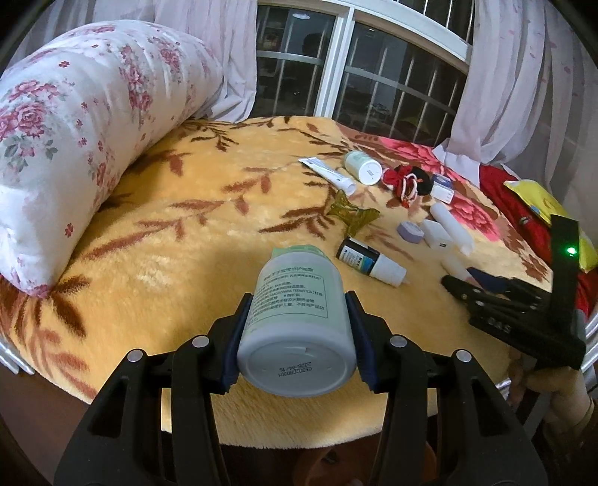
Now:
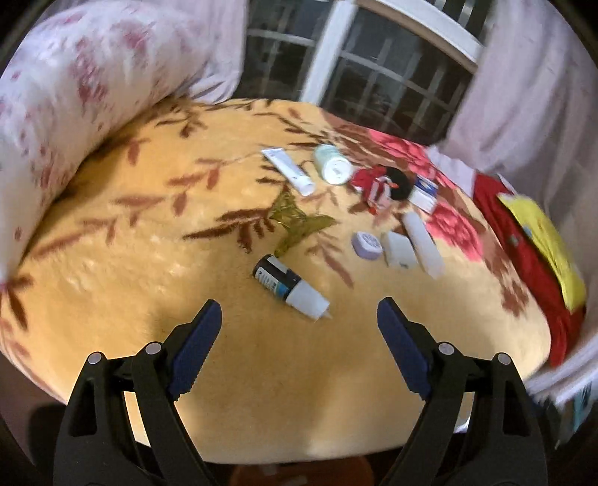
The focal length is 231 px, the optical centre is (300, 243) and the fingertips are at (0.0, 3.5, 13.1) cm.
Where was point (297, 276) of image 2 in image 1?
[377, 251]
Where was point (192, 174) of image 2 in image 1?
[244, 181]
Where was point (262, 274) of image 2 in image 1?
[347, 252]
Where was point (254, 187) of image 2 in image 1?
[305, 189]
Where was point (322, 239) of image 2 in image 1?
[373, 229]
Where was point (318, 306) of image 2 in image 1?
[399, 275]
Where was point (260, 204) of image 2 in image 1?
[315, 203]
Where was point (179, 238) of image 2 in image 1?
[256, 232]
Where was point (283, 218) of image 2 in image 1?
[341, 212]
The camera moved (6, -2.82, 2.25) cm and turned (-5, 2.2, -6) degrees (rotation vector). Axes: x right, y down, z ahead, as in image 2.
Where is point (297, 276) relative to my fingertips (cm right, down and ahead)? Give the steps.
In image 1: (377, 251)
Lens distortion: small
Corrected for the turn = (377, 251) rotated by (5, -2.2, 6) degrees = (367, 238)
Parallax in x = 367 - 297 = 70 px
Pixels from centre = 367 - 300 = 67 px
Depth = (focal length × move right - pixels from centre × move ahead) / parallax = (231 × 6 - 67 × 2.25) / 70 = (1386 - 150.75) / 70 = 1235.25 / 70 = 17.6 cm
Right of the camera = (x - centre x) × depth / focal length = (297 - 300) × 17.6 / 231 = -0.2 cm
Down from the camera = (y - centre y) × depth / focal length = (276 - 243) × 17.6 / 231 = 2.5 cm
Offset = (right, down, depth) - fingertips = (-0.2, 2.5, 17.6) - (0.0, 3.5, 13.1) = (-0.2, -1.0, 4.5) cm
Between the fingers? no
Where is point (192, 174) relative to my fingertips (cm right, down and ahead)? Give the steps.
In image 1: (244, 181)
Lens distortion: too large to triangulate
Estimated depth ≈ 25.5 cm
Right of the camera ≈ -13.5 cm
Down from the camera ≈ -8.6 cm
Offset = (right, down, depth) - fingertips = (-13.5, -8.6, 25.5) - (0.0, 3.5, 13.1) = (-13.5, -12.1, 12.4) cm
Between the fingers? no
